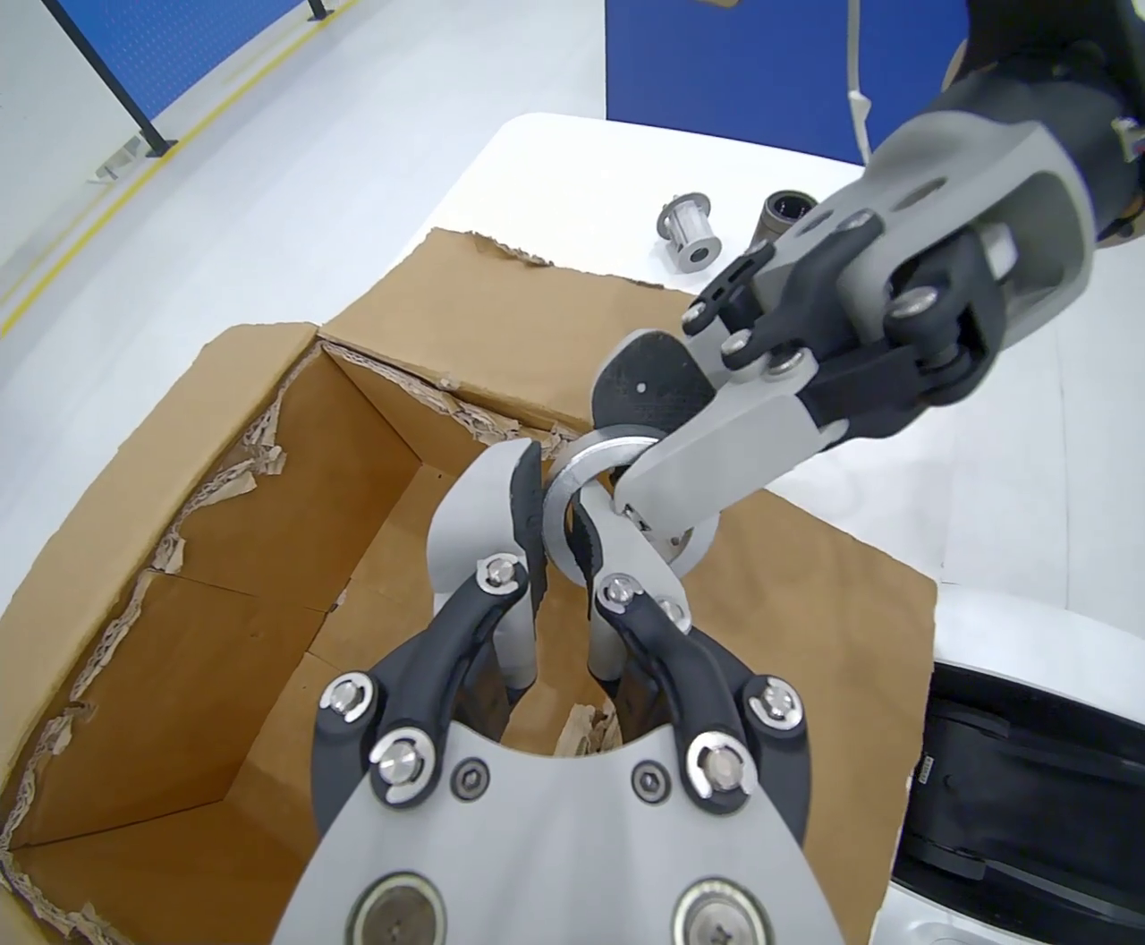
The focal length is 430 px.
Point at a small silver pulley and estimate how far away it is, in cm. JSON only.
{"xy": [688, 230], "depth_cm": 41.8}
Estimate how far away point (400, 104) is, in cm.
193.9
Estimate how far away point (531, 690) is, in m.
0.300
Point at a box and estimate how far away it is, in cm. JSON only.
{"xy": [223, 554], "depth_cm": 23.3}
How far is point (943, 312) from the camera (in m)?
0.072
